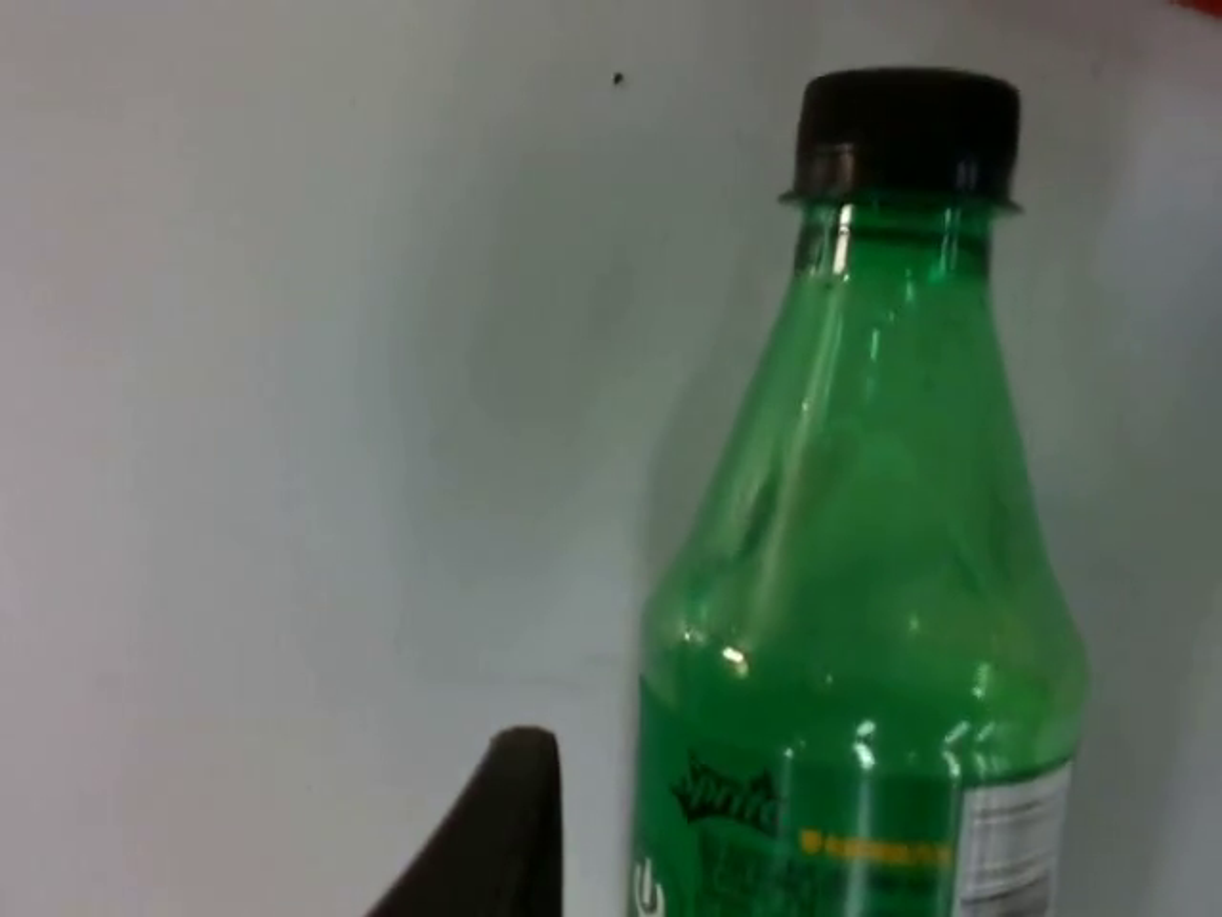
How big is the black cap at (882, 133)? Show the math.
Physical size: about 3.0 cm
Edge pixels: (798, 130), (1019, 140)
Size in the image = sqrt((1019 - 798)^2 + (140 - 130)^2) = 221 px
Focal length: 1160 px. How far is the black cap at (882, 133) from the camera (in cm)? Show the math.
Depth = focal length * physical size / size in the image = 1160 * 3.0 / 221 = 15.7 cm
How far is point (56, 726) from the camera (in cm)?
21.4
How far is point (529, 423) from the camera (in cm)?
20.3
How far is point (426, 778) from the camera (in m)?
0.213
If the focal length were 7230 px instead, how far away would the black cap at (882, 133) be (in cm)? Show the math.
Depth = focal length * physical size / size in the image = 7230 * 3.0 / 221 = 98.1 cm
